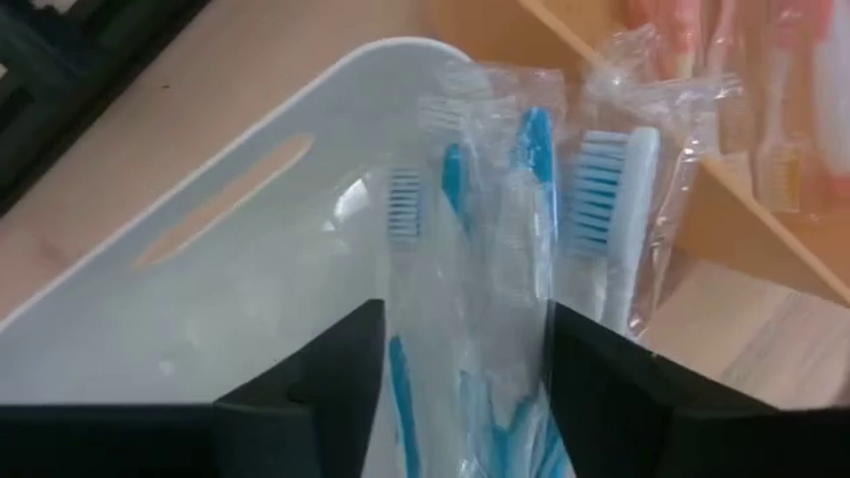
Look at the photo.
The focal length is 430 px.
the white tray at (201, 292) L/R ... left
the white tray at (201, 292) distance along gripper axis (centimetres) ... 5.3
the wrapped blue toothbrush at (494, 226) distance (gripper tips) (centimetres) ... 2.7
